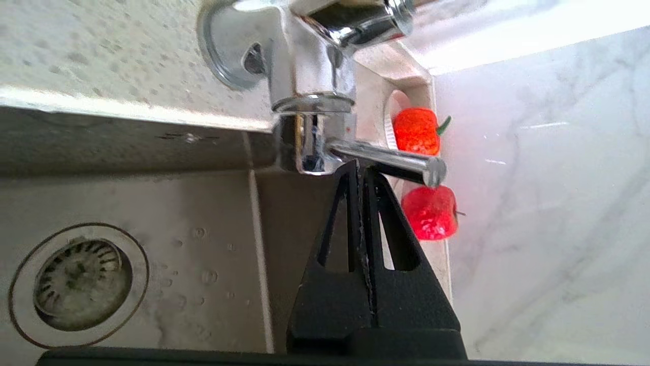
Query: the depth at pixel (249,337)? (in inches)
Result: 18.6 inches
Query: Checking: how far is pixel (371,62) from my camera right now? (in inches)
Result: 16.4 inches
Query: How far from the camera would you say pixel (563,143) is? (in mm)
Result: 454 millimeters
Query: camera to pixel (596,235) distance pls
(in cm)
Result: 43.8 centimeters
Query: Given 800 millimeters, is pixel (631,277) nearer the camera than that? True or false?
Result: true
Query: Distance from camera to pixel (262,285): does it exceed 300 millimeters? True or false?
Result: true
